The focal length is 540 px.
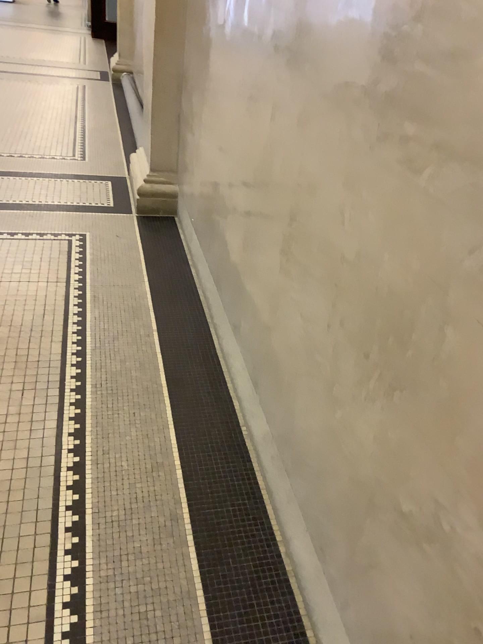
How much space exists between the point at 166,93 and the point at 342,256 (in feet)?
8.49

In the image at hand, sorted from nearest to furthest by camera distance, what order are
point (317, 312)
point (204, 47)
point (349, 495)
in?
1. point (349, 495)
2. point (317, 312)
3. point (204, 47)

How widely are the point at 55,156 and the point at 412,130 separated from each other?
13.6 feet

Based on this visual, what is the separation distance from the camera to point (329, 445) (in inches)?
51.7

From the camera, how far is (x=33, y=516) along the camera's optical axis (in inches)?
65.7

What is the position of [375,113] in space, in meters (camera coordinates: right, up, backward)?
(0.26, 0.40, -1.05)

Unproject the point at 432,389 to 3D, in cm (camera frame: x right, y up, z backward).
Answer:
(32, -12, -90)

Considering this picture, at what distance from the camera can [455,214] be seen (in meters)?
0.82

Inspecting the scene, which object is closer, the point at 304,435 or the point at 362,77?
the point at 362,77

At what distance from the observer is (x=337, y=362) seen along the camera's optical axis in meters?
1.26

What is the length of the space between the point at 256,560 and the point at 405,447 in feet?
2.80

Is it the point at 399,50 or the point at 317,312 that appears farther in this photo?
the point at 317,312

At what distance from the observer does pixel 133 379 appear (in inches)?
89.4

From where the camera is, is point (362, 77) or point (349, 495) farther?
point (349, 495)

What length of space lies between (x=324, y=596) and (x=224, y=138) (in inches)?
67.2

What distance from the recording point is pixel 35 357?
2.29m

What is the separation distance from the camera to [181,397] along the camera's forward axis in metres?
2.21

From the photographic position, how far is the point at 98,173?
4195mm

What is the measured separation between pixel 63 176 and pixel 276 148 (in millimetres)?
2945

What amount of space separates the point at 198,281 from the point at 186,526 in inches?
56.3

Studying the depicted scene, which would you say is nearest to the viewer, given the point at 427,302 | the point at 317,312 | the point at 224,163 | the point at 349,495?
the point at 427,302

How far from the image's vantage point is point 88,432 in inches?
78.3

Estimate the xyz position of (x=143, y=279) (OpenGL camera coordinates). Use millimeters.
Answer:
(-552, 228, -2984)
